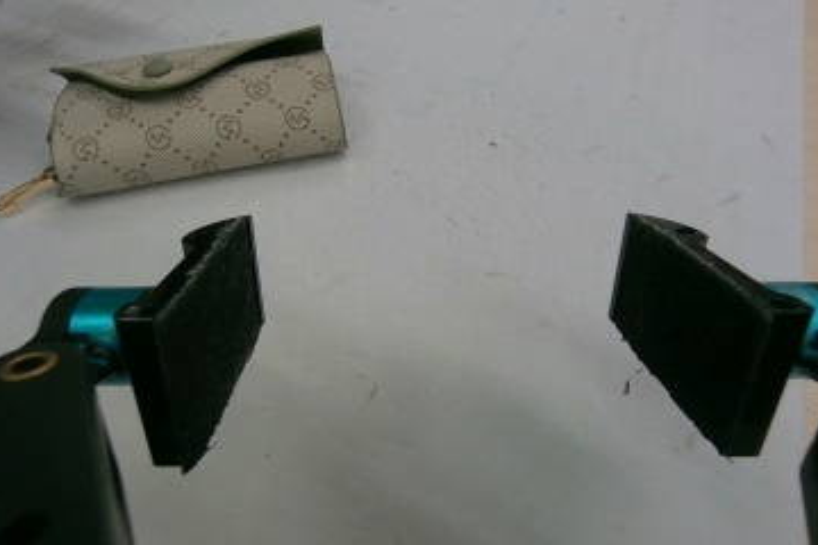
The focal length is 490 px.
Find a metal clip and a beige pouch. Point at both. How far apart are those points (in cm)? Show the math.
Metal clip: pixel (7, 207), depth ≈ 17.5 cm
Beige pouch: pixel (187, 112), depth ≈ 17.2 cm
Offset across the image ≈ 7.4 cm
Depth offset = 17.5 - 17.2 = 0.3 cm
Total distance = √(offset across the image² + depth offset²) = √(7.4² + 0.3²) = 7.4 cm
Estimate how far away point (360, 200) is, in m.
0.18
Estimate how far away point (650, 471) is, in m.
0.12
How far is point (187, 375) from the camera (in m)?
0.08
